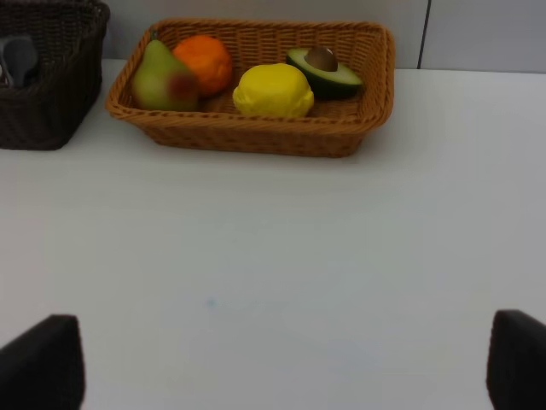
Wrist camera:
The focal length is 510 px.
Is the orange-tan basket near column 257, row 137 leftward or rightward of the gripper?
A: left B: right
A
Does the direction the gripper faces take it within 4 cm of the lemon near column 273, row 90?
A: Yes B: No
A
Give the along-axis distance from the fingertip plane to the orange-tan basket near column 257, row 137.
A: 42 cm B: 84 cm
A
